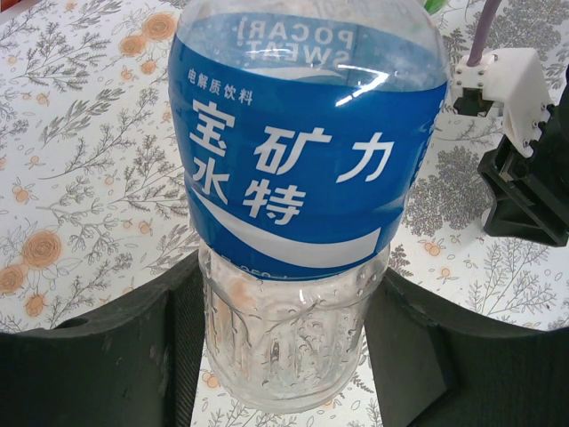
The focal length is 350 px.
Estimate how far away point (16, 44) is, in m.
0.420
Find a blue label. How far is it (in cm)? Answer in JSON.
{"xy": [300, 168], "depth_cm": 6.3}
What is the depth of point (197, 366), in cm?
12.7
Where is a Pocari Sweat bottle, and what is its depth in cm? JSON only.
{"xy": [307, 101], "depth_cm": 5.7}
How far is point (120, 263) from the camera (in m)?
0.356
